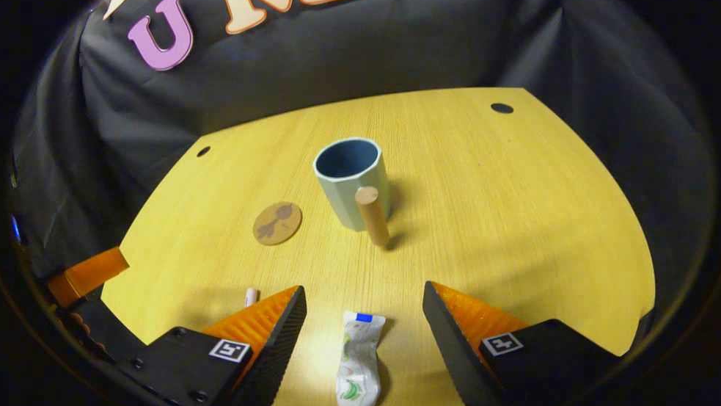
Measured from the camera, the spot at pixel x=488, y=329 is 8.5 centimetres away.
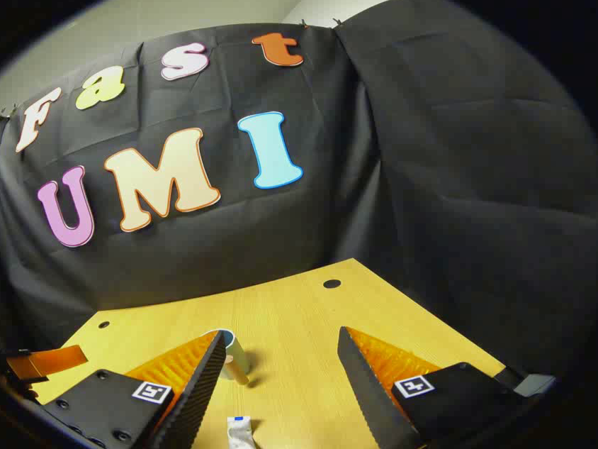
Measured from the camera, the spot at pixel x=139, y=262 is 62.6 centimetres away.
